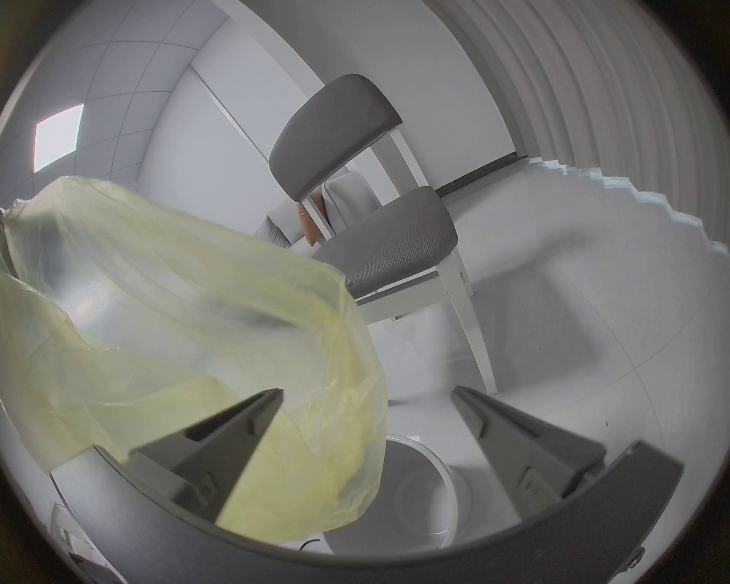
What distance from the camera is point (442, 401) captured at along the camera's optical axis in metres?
0.469

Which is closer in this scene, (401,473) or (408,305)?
(408,305)

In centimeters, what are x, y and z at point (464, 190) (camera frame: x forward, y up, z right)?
(144.8, 88.1, 85.2)

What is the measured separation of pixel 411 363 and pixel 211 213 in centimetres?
264.9

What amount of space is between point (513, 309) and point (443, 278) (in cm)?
46.9

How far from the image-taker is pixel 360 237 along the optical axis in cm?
35.3

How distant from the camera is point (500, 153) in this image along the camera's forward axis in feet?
4.148

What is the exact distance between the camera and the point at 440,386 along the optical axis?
1.661 feet

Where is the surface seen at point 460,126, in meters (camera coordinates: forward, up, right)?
(1.207, 1.376, 0.790)

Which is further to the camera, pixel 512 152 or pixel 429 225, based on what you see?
pixel 512 152

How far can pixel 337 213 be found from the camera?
107.0cm

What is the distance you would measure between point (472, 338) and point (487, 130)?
1.880m

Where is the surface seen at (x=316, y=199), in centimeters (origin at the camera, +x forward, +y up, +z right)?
(103.6, 54.0, -27.4)

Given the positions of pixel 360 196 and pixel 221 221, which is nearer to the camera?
pixel 360 196

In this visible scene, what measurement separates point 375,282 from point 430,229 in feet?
0.288

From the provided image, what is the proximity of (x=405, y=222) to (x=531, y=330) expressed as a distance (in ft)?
1.588

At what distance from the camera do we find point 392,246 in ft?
0.760

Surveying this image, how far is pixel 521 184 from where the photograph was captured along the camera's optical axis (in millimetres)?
967

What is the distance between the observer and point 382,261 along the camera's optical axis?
0.729 feet

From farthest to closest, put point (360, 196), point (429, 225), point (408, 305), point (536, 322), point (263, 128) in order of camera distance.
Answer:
point (263, 128), point (360, 196), point (536, 322), point (408, 305), point (429, 225)

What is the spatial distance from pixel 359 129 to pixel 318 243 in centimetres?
80.6

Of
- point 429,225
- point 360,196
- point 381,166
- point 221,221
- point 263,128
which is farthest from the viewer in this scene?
point 221,221

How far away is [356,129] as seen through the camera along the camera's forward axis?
40.1 cm
